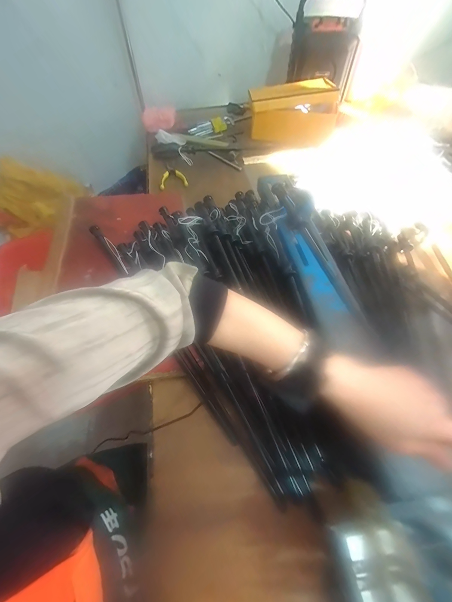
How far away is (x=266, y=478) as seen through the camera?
376mm

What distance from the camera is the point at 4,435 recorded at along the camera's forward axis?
14.7 cm

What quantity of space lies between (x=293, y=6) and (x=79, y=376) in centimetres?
128.5

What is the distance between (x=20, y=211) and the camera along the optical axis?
1.090 m

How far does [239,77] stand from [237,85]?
0.031 m

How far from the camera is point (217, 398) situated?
1.433 feet

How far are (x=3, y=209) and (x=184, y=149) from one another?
0.815 m

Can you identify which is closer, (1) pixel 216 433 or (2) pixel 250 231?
(1) pixel 216 433

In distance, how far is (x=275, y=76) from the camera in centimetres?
106.6

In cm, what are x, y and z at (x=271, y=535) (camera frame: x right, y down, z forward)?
(5.9, 30.7, 33.8)

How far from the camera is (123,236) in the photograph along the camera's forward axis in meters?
0.721

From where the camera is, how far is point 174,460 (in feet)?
1.301

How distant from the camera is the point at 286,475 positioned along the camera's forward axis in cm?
37.1

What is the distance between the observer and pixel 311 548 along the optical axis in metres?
0.326

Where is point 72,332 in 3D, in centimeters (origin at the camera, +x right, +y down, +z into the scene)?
(-10.6, 2.2, 17.9)

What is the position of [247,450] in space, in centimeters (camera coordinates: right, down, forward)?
(3.3, 23.1, 40.0)

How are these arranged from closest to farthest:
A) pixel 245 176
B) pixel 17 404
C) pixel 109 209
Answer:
pixel 17 404 < pixel 109 209 < pixel 245 176

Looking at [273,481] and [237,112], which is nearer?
[273,481]

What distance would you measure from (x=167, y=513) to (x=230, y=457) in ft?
0.361

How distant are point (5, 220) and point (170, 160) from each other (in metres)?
0.791

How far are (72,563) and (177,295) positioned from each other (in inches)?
8.29

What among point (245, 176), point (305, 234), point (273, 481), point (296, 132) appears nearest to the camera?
point (273, 481)

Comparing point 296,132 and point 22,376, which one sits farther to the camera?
point 296,132
